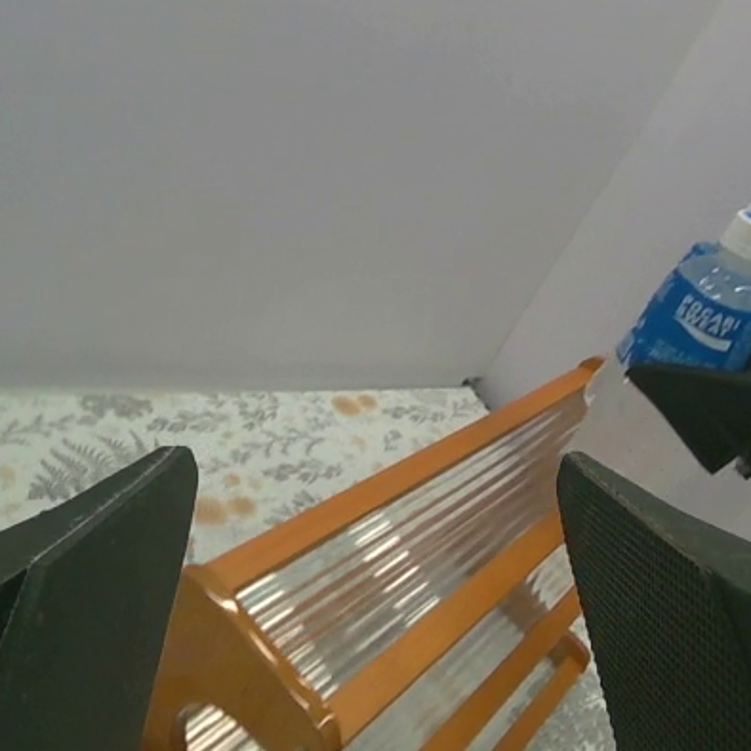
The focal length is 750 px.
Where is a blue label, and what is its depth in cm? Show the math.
Pixel: (687, 330)
Endpoints: (642, 314), (745, 365)
Size in the image = √((745 - 642)² + (365 - 314)²) = 115 px
Physical size ≈ 6.7 cm
Distance from the camera = focal length · physical size / size in the image = 750 · 6.7 / 115 = 43.7 cm
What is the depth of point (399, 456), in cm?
97.0
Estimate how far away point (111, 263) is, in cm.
77.5
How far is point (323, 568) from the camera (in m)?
0.389
